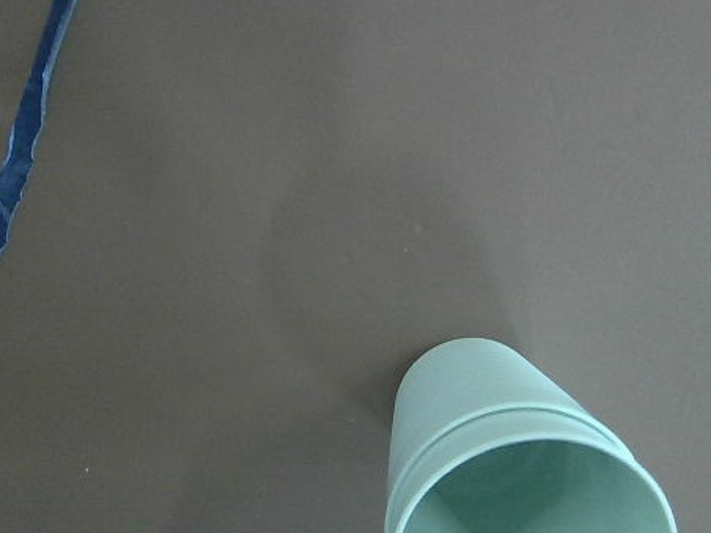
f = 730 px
distance from camera to the spot at column 641, row 189 (cm)? No need to be exact.
Answer: 27cm
How far does the camera sit from the spot at column 453, row 107 (cm)? No need to be exact.
Answer: 26cm
From where this photo was taken, how far away is the spot at column 419, row 66 (cm)? No need to be exact.
Answer: 26cm
So how far away from us is the spot at column 535, row 110 in this picture (cm)? No need to be exact.
Answer: 26cm
depth from camera for the spot at column 538, row 66
Use cm. No need to be exact.
Answer: 26cm
